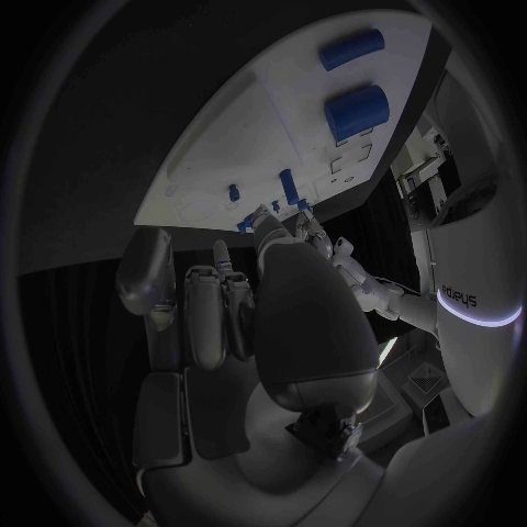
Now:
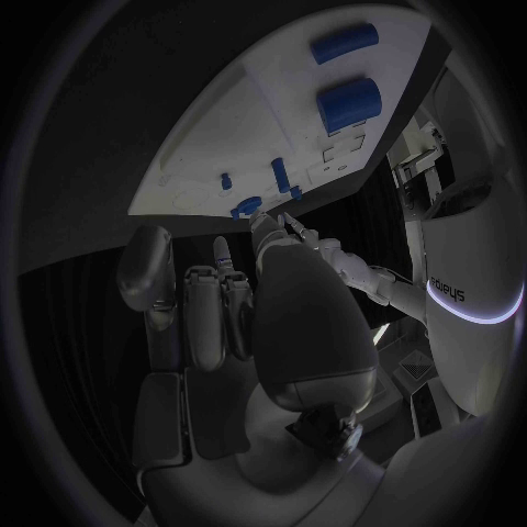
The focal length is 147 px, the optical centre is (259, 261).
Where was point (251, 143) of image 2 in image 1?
[260, 153]
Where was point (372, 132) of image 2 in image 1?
[379, 141]
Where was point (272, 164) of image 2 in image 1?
[280, 175]
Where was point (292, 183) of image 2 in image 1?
[300, 196]
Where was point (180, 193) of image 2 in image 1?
[187, 205]
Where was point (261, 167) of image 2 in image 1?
[269, 179]
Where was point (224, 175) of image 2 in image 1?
[232, 186]
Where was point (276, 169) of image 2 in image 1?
[284, 181]
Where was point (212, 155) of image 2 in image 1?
[220, 164]
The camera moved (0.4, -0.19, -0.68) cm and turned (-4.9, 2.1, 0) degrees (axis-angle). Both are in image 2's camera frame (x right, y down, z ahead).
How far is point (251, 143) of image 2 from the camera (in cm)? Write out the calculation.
Match in image 1: (260, 153)
Lens distortion: too large to triangulate
Depth ≈ 13.6 cm
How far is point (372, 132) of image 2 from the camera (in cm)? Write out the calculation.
Match in image 1: (379, 141)
Lens distortion: too large to triangulate
Depth ≈ 16.5 cm
